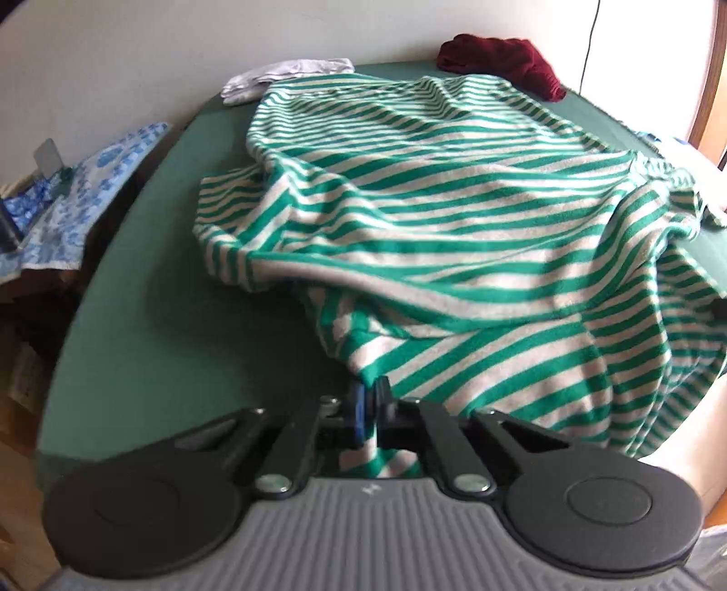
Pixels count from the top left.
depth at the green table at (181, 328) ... 8.2 in
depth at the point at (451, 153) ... 12.8 in
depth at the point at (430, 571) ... 1.6 in
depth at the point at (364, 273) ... 7.3 in
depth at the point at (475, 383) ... 6.3 in
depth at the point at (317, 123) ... 15.8 in
